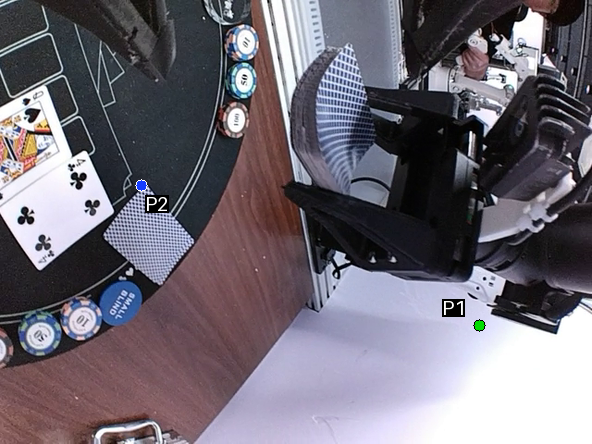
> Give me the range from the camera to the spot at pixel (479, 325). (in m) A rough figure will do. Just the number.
0.59
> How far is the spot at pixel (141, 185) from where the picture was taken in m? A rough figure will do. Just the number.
0.26
